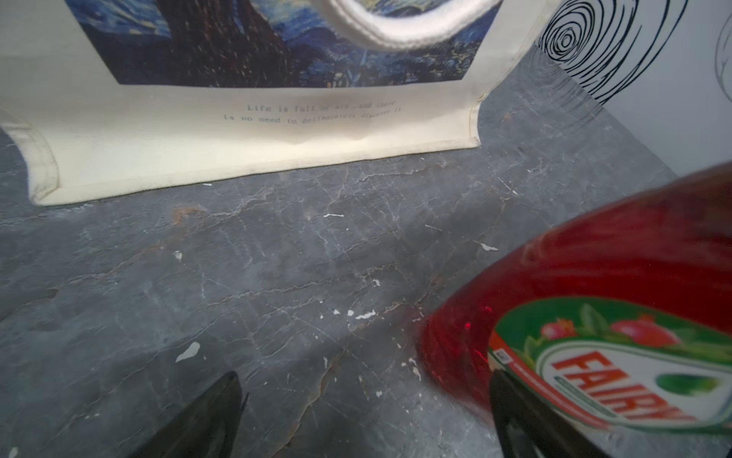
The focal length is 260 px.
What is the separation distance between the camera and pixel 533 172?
293 millimetres

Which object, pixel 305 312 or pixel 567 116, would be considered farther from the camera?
pixel 567 116

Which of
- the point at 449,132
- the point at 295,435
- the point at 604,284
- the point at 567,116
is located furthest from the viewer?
the point at 567,116

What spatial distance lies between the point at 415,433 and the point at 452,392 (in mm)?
29

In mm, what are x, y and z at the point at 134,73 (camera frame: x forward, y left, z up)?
(125, 112, 72)

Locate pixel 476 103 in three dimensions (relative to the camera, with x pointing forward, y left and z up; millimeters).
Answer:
(269, -118, 126)

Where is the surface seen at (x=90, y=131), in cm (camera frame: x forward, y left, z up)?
(15.0, 16.0, 5.5)

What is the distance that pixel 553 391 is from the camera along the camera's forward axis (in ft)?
0.312

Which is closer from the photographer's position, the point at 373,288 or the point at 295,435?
the point at 295,435

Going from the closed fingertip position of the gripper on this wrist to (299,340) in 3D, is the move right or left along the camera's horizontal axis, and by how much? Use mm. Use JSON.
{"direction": "left", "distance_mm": 37}

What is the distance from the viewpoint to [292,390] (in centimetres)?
13.6

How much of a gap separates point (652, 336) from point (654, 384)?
0.017 metres

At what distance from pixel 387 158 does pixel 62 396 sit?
0.243m

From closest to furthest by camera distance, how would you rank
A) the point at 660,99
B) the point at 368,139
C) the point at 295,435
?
the point at 295,435 < the point at 368,139 < the point at 660,99

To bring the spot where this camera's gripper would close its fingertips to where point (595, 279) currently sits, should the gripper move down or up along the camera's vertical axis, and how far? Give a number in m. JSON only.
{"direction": "up", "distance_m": 0.038}

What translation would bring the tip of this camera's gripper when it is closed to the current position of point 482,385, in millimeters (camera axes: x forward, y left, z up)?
(23, -55, -16)

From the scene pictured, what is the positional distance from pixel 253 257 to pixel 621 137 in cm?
54.8

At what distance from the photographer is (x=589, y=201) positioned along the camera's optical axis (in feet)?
0.963

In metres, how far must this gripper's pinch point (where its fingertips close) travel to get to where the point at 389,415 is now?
0.067

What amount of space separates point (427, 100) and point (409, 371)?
0.199 metres

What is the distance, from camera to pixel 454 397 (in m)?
0.150

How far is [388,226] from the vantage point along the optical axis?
0.205 metres

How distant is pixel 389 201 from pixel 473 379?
5.28 inches

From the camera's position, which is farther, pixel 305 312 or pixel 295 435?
pixel 305 312

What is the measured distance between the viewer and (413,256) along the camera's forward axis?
19.7 cm

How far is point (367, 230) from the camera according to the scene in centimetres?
19.7

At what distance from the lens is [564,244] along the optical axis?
8.4cm
